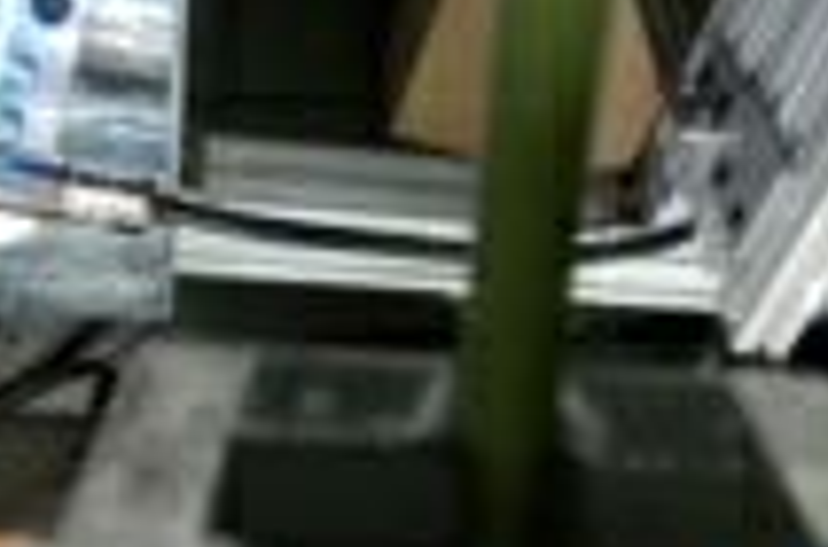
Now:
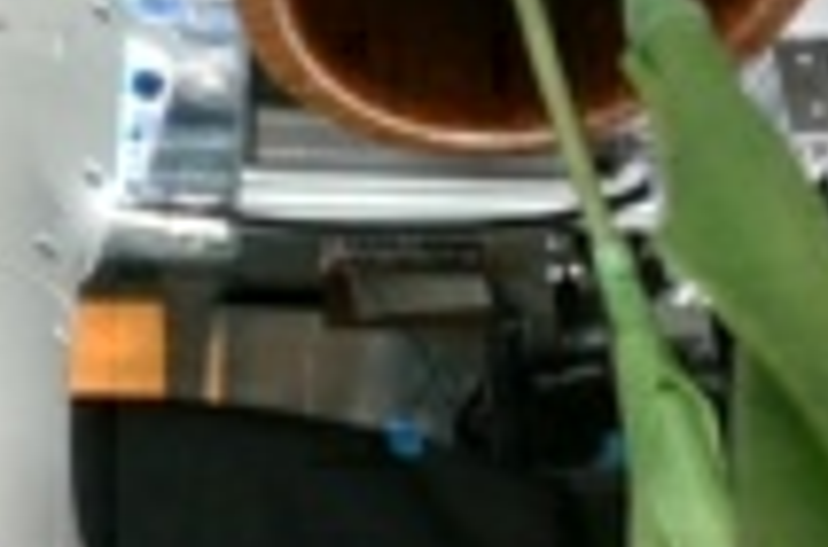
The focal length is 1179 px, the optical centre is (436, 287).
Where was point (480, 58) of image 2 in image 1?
out of view
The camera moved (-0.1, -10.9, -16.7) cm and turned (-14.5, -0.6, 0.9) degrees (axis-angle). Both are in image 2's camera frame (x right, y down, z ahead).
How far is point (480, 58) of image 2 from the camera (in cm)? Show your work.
Match in image 1: out of view, so can't triangulate
Depth ≈ 21.8 cm
